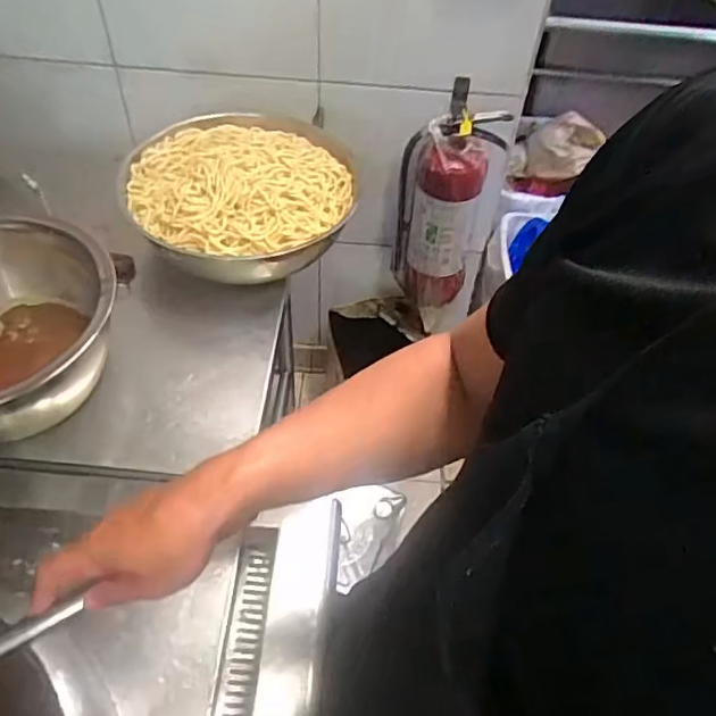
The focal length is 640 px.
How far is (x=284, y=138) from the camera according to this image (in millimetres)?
1059

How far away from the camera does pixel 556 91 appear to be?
1.688 metres

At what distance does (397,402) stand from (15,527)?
0.590 m

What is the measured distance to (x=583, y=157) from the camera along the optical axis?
1644 millimetres

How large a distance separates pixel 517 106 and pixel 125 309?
2.650 ft

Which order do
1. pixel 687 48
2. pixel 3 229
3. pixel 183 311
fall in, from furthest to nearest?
pixel 687 48 → pixel 183 311 → pixel 3 229

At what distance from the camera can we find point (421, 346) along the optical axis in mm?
501

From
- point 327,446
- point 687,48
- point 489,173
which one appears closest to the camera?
point 327,446

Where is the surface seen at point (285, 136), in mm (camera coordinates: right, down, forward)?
(-120, -367, 1065)

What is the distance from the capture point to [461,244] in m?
1.315

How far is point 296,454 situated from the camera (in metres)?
0.470

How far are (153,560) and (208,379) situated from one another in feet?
1.470

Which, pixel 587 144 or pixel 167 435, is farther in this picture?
pixel 587 144

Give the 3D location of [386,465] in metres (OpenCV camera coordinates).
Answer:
(0.022, 0.081, 0.486)

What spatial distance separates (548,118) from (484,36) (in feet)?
2.202

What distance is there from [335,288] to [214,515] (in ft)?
3.856

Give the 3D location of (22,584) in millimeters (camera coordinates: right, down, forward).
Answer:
(-405, 274, 775)

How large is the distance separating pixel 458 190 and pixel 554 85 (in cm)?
67.2

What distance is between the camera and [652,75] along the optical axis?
1.796m

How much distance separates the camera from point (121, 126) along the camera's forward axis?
1.312 meters

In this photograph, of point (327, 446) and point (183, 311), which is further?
point (183, 311)

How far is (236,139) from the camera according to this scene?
1.022m

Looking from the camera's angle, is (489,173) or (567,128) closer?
(489,173)
